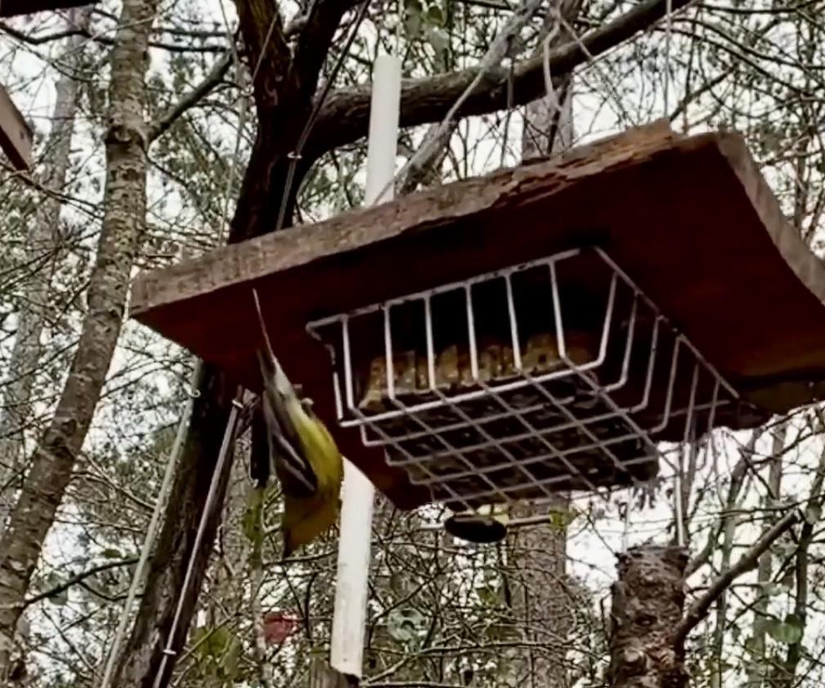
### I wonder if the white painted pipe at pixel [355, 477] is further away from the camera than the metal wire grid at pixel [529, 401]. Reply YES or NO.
YES

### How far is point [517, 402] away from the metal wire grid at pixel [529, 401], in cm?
0.5 cm

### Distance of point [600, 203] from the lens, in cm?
86.3 cm

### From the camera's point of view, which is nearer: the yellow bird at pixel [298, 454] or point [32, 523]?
The yellow bird at pixel [298, 454]

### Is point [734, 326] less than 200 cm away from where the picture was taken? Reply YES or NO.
YES

